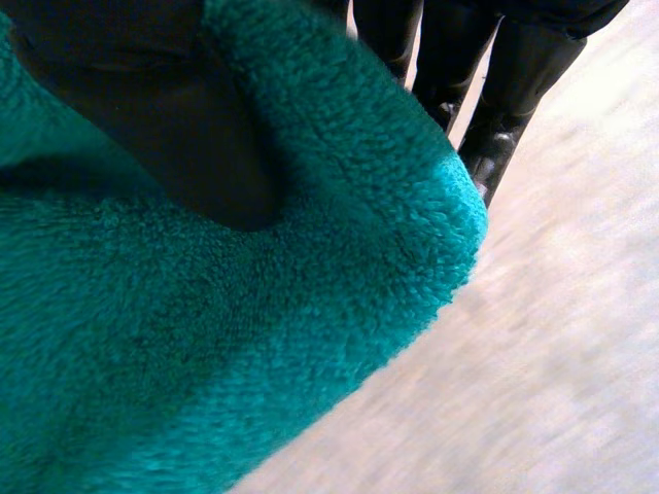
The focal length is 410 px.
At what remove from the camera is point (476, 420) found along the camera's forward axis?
0.54 m

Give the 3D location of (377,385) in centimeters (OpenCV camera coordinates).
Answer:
(6.9, 19.1, 54.6)

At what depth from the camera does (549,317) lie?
56.6 centimetres

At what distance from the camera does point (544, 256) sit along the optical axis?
0.58m

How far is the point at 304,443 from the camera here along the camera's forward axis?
53.0 cm

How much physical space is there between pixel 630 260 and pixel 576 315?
0.12m

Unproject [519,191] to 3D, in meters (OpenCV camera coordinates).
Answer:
(0.289, -0.077, 0.603)

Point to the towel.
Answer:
(206,360)

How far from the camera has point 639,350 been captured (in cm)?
55.8

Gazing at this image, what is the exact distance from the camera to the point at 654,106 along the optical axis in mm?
630

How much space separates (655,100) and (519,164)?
0.25 metres

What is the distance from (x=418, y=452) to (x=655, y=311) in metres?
0.39

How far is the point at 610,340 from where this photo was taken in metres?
0.56

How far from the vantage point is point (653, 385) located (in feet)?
1.80

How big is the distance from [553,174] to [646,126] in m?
0.17
